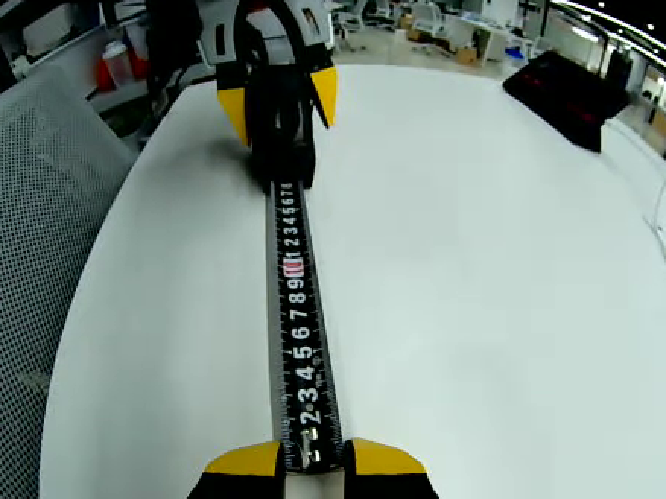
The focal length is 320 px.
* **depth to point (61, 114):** 21.0cm
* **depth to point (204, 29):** 19.3cm
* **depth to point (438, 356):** 14.9cm
